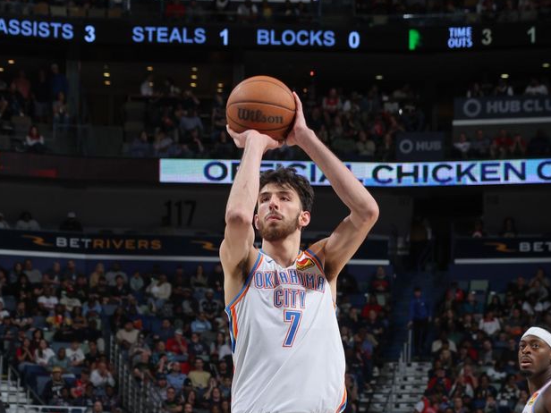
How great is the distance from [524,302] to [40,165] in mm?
12074

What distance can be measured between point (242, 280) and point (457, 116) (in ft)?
84.6

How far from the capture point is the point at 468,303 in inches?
1001

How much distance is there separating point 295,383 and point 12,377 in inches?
726

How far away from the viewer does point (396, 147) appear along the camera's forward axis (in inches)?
1119

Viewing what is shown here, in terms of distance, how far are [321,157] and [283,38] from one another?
952 inches

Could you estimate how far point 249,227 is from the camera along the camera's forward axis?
533cm

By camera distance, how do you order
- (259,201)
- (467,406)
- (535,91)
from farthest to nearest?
(535,91) > (467,406) > (259,201)

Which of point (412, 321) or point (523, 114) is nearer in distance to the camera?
point (412, 321)

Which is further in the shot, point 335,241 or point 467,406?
point 467,406

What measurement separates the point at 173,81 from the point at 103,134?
16.0 feet

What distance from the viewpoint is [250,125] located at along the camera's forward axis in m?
5.80

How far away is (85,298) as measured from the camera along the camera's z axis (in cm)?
2535

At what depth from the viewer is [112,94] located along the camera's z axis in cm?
3285

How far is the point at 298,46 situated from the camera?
29249 millimetres

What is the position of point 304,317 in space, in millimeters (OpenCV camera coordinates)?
(141, 540, 5464)

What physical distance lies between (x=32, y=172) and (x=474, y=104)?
11810 mm

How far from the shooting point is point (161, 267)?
1120 inches

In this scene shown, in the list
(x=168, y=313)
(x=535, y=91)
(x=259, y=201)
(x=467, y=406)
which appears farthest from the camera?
(x=535, y=91)

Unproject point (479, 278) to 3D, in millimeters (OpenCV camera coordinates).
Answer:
(5157, 1817, 28376)

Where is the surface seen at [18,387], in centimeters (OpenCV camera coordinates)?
(-487, 343, 2138)

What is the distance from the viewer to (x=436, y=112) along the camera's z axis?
108 ft
